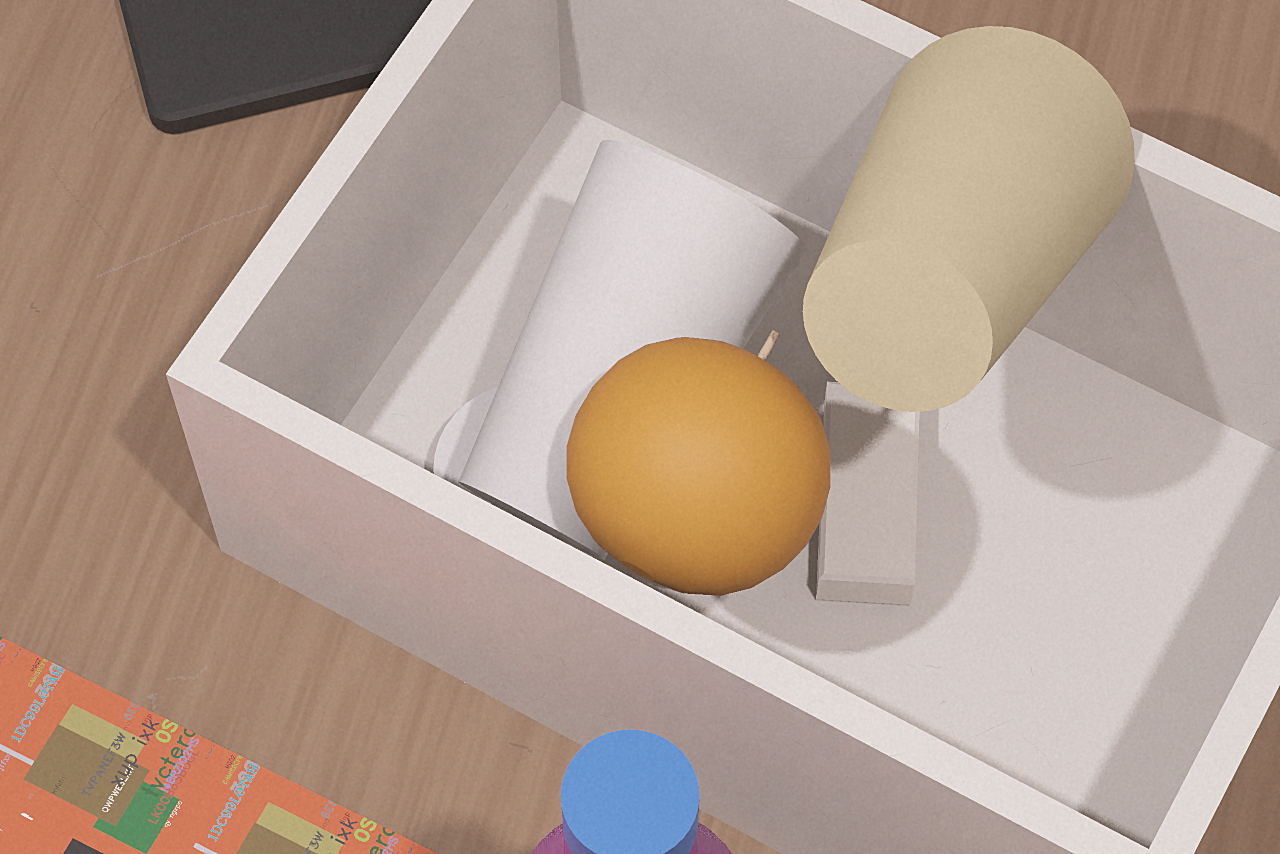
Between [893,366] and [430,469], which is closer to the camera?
[893,366]

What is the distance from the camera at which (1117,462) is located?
3.098 feet

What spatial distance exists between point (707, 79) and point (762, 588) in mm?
158

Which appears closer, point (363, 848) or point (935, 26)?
point (363, 848)

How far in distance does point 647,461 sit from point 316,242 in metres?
0.126

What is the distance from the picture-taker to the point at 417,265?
3.102ft

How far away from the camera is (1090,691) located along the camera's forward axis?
2.990 ft

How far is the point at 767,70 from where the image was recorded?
3.011 feet

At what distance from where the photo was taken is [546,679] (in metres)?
0.873

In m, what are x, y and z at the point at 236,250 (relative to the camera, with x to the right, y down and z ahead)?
(-0.130, -0.057, 0.981)

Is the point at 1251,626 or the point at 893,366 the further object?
the point at 1251,626

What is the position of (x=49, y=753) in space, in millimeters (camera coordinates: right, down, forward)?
(-171, 95, 883)

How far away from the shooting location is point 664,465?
0.794 meters

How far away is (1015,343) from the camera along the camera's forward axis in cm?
96.2

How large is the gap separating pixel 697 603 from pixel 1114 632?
4.96 inches

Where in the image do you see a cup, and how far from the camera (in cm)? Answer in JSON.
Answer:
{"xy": [615, 301], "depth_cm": 85.5}

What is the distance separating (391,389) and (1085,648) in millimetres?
229

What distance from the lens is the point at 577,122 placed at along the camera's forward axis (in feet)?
3.274
